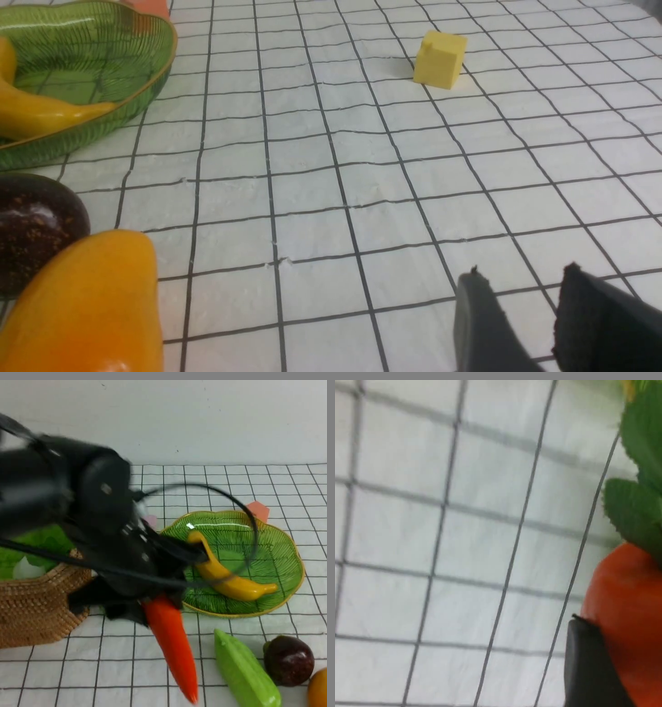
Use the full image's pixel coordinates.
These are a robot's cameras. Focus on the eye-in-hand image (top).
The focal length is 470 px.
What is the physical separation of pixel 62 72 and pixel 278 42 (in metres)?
0.21

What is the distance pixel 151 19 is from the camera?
44.3 cm

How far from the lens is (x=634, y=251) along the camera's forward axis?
0.989 feet

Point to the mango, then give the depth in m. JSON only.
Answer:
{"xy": [89, 305], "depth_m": 0.195}

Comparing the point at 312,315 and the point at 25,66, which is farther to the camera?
the point at 25,66

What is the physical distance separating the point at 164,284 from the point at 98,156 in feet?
0.45

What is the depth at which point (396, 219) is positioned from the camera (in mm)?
317

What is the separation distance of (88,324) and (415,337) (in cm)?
16.0

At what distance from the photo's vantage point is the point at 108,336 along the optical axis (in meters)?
0.19

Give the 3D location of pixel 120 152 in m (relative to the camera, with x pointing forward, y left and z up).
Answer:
(0.359, 0.161, 0.029)

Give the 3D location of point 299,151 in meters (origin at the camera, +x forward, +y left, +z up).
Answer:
(0.366, 0.025, 0.031)

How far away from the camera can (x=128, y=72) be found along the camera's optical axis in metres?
0.44

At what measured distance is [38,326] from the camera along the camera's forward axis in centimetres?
18.2

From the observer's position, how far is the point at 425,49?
419 mm

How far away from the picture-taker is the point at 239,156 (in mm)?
360

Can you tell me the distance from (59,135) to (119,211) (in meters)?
0.07

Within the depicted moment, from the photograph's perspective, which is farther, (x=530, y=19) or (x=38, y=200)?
(x=530, y=19)

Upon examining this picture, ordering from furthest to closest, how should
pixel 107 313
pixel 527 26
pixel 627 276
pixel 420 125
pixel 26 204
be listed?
1. pixel 527 26
2. pixel 420 125
3. pixel 627 276
4. pixel 26 204
5. pixel 107 313
